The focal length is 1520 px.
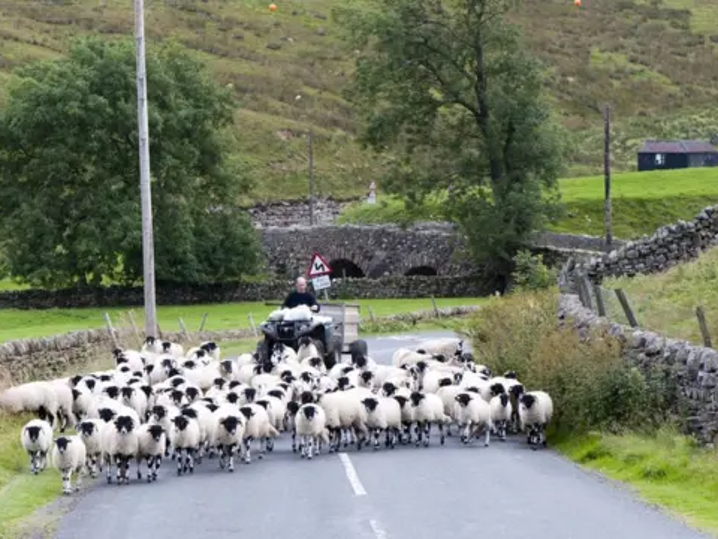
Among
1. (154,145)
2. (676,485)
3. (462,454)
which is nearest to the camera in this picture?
(676,485)

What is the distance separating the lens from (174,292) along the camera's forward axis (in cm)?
7402

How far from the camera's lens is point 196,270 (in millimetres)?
72480

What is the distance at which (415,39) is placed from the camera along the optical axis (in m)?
70.9

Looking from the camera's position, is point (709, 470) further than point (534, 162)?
No

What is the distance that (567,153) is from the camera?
237ft

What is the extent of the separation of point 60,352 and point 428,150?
42278 millimetres

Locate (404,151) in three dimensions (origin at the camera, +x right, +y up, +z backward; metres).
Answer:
(2.28, 5.87, -75.94)

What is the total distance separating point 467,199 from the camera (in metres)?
73.0

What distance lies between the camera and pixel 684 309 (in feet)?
99.8

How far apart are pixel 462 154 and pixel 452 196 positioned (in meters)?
2.08

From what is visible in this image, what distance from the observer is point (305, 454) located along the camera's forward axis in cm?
2374

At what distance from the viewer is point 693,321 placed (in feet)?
94.6

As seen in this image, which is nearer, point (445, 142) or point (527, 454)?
point (527, 454)

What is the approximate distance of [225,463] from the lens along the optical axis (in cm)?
2284

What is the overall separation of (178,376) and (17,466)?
214 inches

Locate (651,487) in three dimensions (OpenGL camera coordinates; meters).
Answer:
(3.85, -2.87, -20.08)

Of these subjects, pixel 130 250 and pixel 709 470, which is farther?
pixel 130 250

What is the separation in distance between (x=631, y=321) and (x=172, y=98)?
4736cm

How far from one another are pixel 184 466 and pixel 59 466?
2.45m

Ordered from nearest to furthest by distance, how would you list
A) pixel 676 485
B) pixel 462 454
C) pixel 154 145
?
pixel 676 485, pixel 462 454, pixel 154 145

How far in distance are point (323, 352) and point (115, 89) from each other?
4038 cm

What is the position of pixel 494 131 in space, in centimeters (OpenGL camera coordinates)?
(625, 639, -7033)
